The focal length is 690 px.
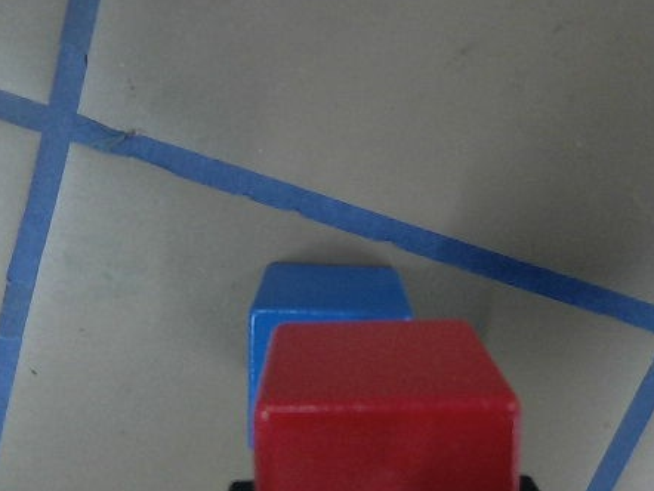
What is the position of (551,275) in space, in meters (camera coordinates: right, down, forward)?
(0.081, 0.011, 0.250)

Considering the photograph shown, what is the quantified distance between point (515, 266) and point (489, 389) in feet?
0.40

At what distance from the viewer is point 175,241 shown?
248mm

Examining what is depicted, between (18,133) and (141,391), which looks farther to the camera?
(141,391)

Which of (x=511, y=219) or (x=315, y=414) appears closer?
(x=315, y=414)

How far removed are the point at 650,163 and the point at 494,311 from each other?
2.92 inches

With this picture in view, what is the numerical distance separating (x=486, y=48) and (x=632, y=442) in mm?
162

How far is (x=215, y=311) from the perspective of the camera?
10.02 inches

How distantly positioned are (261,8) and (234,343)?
0.12 metres

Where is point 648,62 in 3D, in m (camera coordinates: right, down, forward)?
(0.108, -0.061, 0.232)

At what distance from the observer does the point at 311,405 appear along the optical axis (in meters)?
0.13

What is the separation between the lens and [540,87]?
23.4 centimetres

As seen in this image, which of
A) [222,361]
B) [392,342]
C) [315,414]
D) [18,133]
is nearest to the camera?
[315,414]

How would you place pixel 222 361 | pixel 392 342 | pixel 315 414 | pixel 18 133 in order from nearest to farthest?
pixel 315 414
pixel 392 342
pixel 18 133
pixel 222 361

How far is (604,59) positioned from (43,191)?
7.79 inches

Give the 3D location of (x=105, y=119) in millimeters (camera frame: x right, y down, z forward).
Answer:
(-76, -43, 238)

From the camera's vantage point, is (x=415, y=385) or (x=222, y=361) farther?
(x=222, y=361)

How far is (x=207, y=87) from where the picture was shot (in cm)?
23.5

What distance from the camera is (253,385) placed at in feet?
0.66

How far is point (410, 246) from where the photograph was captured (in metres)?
0.25

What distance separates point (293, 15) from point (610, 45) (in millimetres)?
106

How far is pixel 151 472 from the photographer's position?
0.890 feet

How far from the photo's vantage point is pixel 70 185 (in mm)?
243
